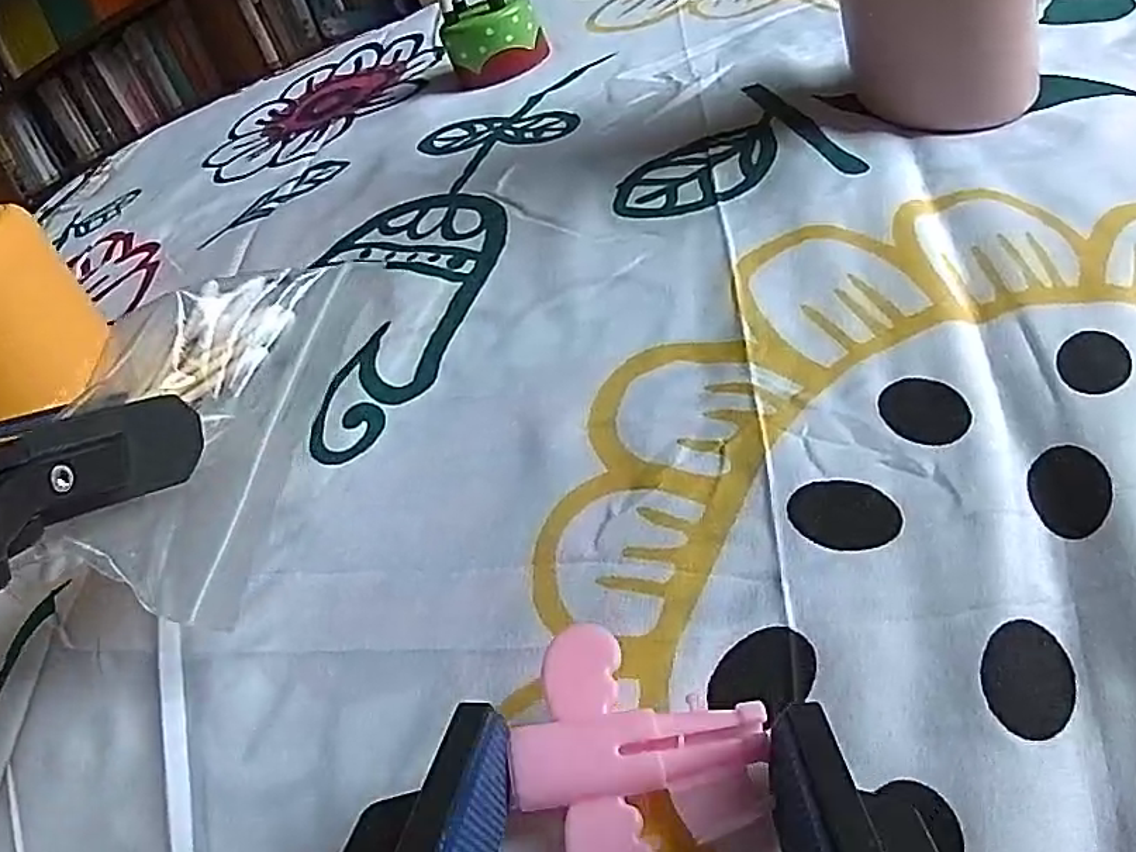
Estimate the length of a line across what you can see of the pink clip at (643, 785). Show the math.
Real span: about 3.5 cm
Opposite edges: (519, 726), (733, 829)
Span in the image = sqrt((733 - 519)^2 + (829 - 726)^2) = 237 px
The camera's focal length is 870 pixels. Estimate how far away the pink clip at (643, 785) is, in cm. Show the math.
Distance = focal length * real span / span in the image = 870 * 3.5 / 237 = 12.8 cm
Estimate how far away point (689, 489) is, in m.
0.17
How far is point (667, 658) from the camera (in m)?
0.14
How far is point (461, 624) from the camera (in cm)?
16.0
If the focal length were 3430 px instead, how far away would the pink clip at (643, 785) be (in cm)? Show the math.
Distance = focal length * real span / span in the image = 3430 * 3.5 / 237 = 50.7 cm
